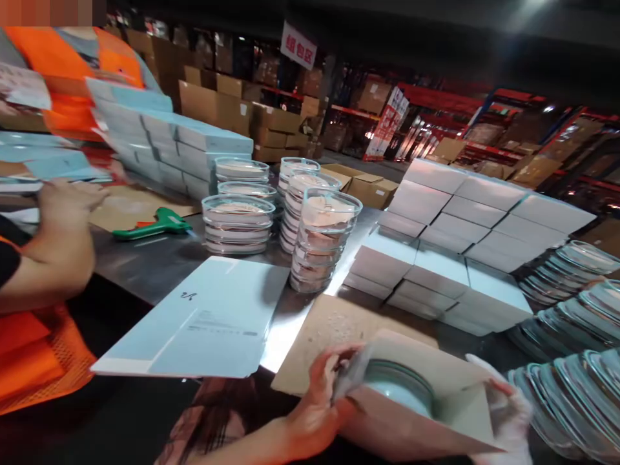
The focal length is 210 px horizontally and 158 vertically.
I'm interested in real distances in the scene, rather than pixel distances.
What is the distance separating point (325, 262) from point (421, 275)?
235mm

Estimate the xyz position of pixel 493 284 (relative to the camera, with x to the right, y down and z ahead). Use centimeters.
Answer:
(43.9, 16.7, 41.4)

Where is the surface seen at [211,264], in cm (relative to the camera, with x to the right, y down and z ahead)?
(-23.2, 10.4, 56.0)

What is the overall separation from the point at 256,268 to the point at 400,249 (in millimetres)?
377

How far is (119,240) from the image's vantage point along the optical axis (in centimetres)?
65.6

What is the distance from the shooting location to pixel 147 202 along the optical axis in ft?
2.715

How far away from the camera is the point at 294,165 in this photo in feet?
2.241

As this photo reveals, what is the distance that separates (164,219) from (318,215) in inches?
21.95

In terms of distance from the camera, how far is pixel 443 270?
433 millimetres

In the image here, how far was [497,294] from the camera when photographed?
38.4 cm

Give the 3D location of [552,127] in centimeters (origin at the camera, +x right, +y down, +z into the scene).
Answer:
(640.8, -373.5, 428.6)

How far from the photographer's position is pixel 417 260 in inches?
18.09

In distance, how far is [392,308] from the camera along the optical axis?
55.9 centimetres

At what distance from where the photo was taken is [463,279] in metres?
0.416

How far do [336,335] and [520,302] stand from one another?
0.428 metres

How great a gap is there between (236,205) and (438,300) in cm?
62.4

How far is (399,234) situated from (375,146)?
8185 mm

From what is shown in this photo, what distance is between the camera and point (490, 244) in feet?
1.544
